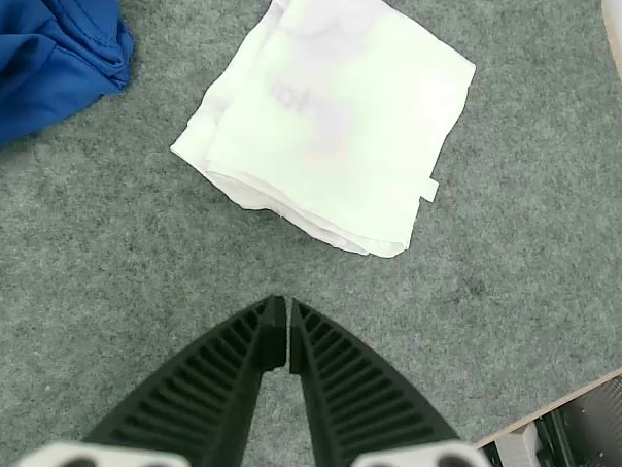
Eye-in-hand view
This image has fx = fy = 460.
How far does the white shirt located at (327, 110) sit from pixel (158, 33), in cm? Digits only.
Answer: 11.5
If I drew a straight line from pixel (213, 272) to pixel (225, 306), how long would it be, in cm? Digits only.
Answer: 2.2
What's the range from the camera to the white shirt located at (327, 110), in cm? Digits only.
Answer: 29.5
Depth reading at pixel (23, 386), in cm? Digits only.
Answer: 25.5
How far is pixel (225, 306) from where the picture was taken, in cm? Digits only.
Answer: 28.7
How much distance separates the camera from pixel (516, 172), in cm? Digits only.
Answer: 35.4
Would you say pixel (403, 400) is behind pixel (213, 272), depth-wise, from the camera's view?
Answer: no
